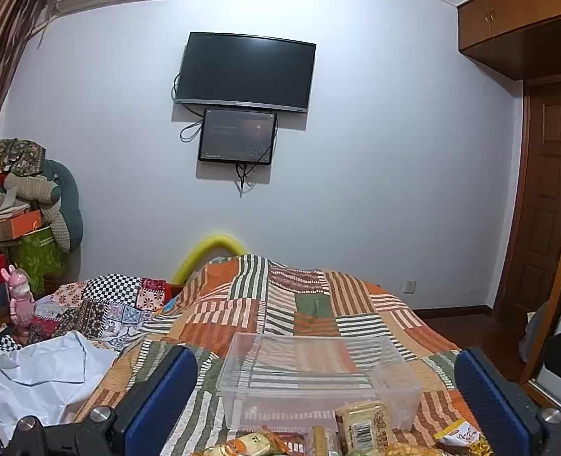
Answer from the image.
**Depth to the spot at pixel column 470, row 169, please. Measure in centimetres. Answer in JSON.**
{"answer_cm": 186.9}

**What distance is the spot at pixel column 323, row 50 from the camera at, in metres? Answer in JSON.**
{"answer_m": 1.615}

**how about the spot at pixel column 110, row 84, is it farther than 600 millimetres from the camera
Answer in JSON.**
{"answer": true}

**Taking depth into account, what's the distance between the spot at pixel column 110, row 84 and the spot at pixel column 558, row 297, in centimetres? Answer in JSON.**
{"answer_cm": 257.3}

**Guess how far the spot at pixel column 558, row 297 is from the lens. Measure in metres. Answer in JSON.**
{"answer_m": 0.931}

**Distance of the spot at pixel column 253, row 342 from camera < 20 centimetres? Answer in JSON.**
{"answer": false}

